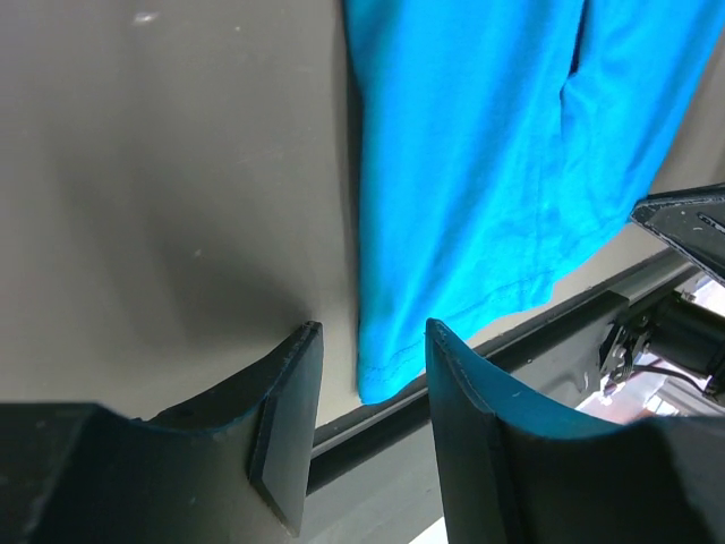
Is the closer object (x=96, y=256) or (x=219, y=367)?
(x=96, y=256)

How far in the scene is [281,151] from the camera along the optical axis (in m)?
0.113

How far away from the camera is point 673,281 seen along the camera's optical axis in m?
0.445

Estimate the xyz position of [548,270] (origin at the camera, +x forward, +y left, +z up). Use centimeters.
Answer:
(22.3, -9.1, 0.1)

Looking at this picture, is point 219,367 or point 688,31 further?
point 688,31

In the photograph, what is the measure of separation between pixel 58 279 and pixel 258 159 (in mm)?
52

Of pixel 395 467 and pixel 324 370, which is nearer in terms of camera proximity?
pixel 324 370

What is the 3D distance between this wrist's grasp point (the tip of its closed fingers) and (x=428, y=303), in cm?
3.9

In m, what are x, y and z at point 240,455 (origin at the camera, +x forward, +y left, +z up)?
(0.064, 0.019, -0.027)

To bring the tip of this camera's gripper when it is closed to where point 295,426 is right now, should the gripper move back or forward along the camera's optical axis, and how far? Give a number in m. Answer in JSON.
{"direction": "back", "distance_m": 0.046}

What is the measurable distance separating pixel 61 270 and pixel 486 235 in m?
0.147

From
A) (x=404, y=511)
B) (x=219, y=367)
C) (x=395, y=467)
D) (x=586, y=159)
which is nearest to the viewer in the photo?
(x=219, y=367)

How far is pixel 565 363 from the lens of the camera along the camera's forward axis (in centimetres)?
35.0

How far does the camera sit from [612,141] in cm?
21.6

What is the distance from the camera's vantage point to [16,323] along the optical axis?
9.4cm

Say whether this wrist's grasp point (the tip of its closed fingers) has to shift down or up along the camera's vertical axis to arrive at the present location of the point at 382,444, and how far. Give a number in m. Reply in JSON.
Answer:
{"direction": "down", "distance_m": 0.069}

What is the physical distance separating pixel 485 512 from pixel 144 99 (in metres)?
0.099

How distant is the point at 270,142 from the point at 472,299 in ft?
0.411

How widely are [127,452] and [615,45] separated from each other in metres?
0.214

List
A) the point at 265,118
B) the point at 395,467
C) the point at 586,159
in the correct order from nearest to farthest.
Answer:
the point at 265,118 → the point at 586,159 → the point at 395,467

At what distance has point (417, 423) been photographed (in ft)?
0.794

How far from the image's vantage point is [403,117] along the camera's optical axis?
125 millimetres

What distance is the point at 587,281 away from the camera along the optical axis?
0.995ft

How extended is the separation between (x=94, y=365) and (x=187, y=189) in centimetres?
5.0

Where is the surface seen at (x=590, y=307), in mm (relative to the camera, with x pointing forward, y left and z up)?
(353, -179, -28)

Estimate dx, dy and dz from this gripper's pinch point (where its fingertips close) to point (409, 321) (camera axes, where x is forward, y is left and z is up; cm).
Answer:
(2.8, -1.6, 0.0)

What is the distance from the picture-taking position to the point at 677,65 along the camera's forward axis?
0.220 metres
